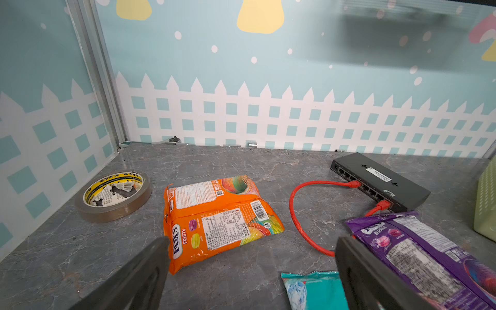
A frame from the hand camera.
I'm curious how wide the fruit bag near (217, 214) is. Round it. roughly 6 inches
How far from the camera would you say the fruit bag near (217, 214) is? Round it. The camera is 10 inches from the fruit bag near (217, 214).
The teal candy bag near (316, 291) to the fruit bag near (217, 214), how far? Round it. roughly 6 inches
